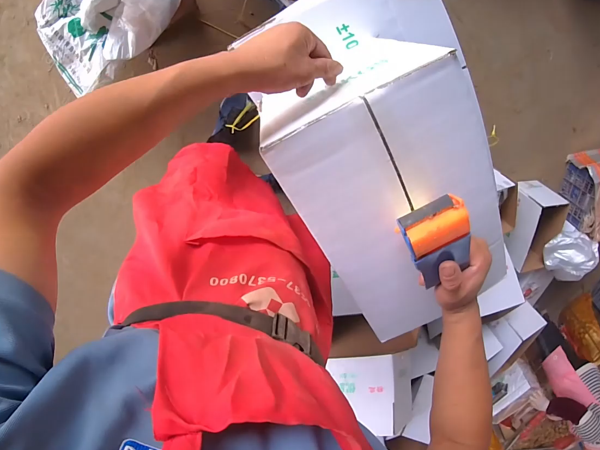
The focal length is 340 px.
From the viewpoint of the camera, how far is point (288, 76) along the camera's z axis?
30.4 centimetres

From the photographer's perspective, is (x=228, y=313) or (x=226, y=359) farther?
(x=228, y=313)

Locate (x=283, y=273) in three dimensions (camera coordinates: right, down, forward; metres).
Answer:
(-0.020, 0.061, 0.423)

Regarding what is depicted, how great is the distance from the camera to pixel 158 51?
106.6cm

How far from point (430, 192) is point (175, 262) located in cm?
33.0

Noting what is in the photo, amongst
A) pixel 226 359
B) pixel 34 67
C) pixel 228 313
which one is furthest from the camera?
pixel 34 67

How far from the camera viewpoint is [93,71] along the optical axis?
0.821 m

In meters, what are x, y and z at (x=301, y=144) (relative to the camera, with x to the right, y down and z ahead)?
(0.002, -0.083, 0.341)

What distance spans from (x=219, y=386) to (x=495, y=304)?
1.417 m

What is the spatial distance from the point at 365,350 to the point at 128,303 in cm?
92.2

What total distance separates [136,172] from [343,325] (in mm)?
1037

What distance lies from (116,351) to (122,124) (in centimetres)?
18.3

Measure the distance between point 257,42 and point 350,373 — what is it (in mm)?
1078

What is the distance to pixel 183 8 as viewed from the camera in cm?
96.7

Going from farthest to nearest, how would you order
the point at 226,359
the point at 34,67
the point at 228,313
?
the point at 34,67 → the point at 228,313 → the point at 226,359

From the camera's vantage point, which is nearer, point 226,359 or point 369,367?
point 226,359

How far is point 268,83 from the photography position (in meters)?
0.297

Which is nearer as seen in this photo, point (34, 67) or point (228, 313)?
point (228, 313)

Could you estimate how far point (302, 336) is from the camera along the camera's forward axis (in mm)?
369

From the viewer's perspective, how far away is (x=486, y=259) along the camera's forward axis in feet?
1.094

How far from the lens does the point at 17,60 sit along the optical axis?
90.2 centimetres

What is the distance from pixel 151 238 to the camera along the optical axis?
45.7 centimetres

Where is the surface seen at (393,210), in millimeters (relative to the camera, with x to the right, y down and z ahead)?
(113, -17, 396)
